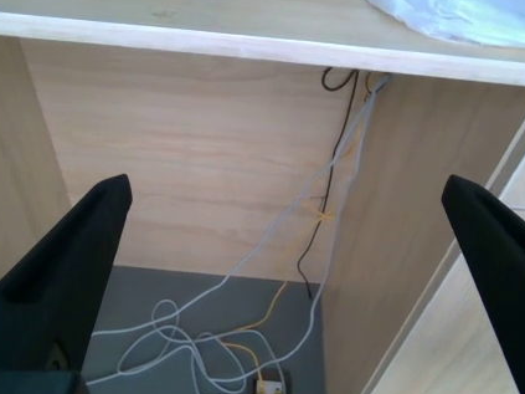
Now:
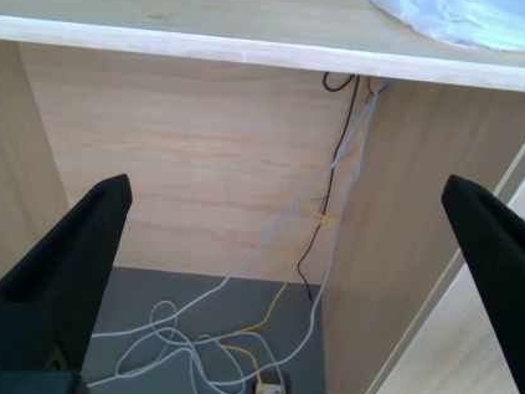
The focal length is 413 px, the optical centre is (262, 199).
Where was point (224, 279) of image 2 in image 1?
[224, 277]
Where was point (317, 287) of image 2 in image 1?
[316, 286]
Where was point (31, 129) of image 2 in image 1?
[34, 129]
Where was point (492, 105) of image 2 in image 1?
[485, 100]
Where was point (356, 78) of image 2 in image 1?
[355, 77]
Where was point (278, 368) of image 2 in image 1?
[278, 365]
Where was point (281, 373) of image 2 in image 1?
[281, 370]
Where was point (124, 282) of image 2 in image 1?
[126, 281]
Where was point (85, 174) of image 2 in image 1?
[87, 173]
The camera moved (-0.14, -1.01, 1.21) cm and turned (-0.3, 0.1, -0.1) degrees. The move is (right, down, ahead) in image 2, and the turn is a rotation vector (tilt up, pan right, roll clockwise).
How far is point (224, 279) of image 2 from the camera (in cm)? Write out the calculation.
Same point in image 1: (224, 277)
Lens distortion: small
Without the rotation = (224, 277) rotated by (0.3, -0.1, 0.1) degrees = (223, 275)
Parallax in y = 275 - 279 = -4 px, too small to triangulate
Estimated depth ~ 130.6 cm
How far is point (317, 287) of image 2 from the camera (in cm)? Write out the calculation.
Same point in image 1: (316, 286)
Lens distortion: small
Without the rotation = (316, 286) rotated by (0.3, -0.1, 0.1) degrees = (315, 284)
Parallax in y = 284 - 287 = -3 px, too small to triangulate
Estimated depth ~ 129.7 cm
